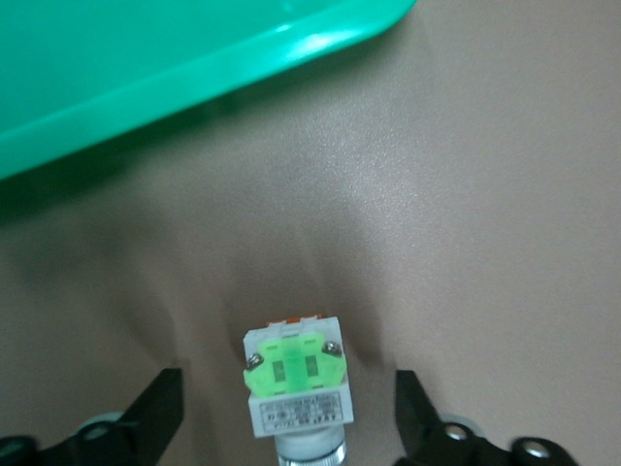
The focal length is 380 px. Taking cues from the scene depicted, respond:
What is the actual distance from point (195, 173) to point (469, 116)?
4.64 inches

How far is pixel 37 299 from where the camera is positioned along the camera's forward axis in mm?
164

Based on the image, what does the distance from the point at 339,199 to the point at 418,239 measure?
38 millimetres

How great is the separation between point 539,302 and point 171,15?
0.649 feet

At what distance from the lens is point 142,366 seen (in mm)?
166

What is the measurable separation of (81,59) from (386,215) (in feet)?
0.468

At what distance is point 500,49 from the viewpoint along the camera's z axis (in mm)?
155

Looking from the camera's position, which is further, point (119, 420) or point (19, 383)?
point (19, 383)

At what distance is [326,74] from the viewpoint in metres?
0.156

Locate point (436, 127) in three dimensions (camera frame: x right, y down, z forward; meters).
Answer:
(0.052, -0.046, 0.158)

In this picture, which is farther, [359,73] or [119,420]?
[359,73]

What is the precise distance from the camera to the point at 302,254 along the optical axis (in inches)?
6.38

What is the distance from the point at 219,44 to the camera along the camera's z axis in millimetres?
155

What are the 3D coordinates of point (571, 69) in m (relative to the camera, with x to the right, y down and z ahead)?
(0.108, -0.070, 0.156)

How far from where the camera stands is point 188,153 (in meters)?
0.159

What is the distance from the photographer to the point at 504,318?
16.3 centimetres

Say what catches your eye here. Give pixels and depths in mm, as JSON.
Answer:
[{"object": "green button", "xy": [294, 383], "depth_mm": 130}]
